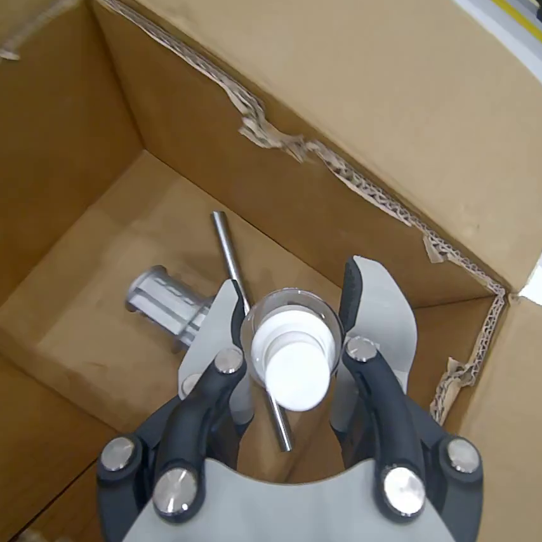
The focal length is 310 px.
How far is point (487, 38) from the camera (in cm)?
19.0
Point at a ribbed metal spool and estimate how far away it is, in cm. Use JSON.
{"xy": [161, 298], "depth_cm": 24.1}
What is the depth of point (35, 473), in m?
0.155
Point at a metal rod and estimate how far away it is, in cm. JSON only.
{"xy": [226, 252], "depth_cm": 29.6}
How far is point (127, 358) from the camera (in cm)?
26.7
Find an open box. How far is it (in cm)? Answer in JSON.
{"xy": [350, 92], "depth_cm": 17.3}
